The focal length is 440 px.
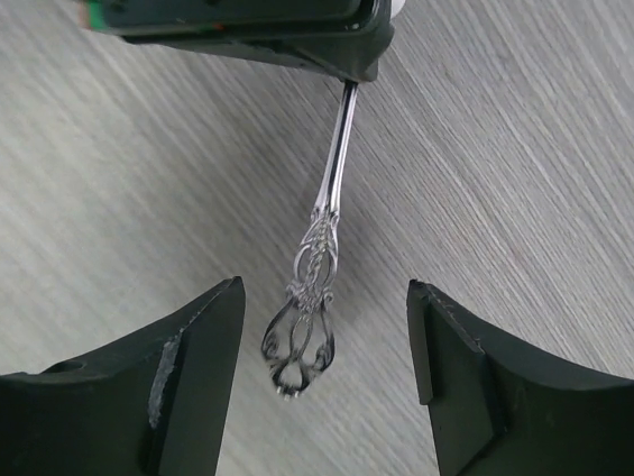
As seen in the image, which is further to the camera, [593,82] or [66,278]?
[593,82]

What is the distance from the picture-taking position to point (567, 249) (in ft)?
0.661

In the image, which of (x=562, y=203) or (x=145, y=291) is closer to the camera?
(x=145, y=291)

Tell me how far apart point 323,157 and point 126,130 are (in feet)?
0.251

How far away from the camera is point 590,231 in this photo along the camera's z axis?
203 millimetres

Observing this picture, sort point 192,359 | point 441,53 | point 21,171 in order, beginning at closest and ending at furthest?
point 192,359 < point 21,171 < point 441,53

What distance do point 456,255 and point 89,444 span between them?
0.164 meters

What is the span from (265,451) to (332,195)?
0.370 feet

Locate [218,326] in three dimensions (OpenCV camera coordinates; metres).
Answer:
(-0.027, 0.024, 0.120)

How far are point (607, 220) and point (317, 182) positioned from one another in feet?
0.466

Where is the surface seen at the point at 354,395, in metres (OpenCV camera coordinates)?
(0.016, 0.069, 0.191)

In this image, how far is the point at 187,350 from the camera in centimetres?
9.5

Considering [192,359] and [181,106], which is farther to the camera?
[181,106]

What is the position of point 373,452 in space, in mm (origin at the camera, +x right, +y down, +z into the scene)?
(25, 97, 195)

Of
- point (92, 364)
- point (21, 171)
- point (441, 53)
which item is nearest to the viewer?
point (92, 364)

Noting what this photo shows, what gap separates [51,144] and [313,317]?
4.67 inches

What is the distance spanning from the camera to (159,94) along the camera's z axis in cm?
17.0

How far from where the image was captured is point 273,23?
7.7 cm

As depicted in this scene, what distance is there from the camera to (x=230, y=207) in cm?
17.7

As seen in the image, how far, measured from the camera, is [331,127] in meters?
0.181

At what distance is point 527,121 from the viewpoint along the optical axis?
0.194 metres

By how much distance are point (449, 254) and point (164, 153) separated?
0.413 feet

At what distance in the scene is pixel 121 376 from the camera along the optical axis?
0.226 feet
